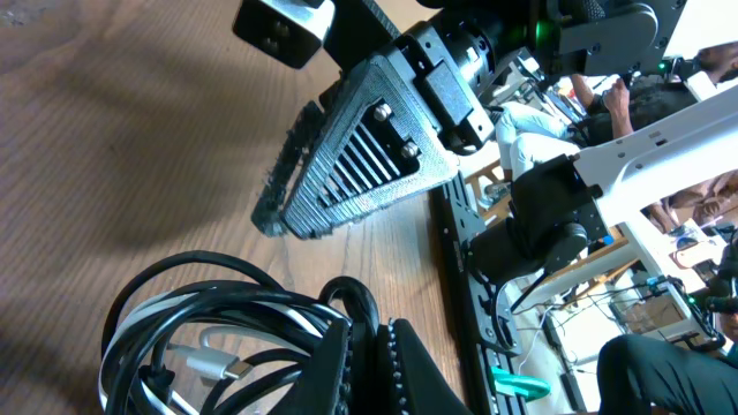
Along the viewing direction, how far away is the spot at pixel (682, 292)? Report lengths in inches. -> 46.8 in
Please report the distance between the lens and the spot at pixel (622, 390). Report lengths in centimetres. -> 105.8 cm
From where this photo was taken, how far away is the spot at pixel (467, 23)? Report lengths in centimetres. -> 20.7 cm
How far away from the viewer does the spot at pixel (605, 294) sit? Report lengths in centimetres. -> 271.4 cm
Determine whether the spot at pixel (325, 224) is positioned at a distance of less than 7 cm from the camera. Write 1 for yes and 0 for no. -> 0
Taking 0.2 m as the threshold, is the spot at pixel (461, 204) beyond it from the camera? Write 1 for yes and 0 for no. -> 1
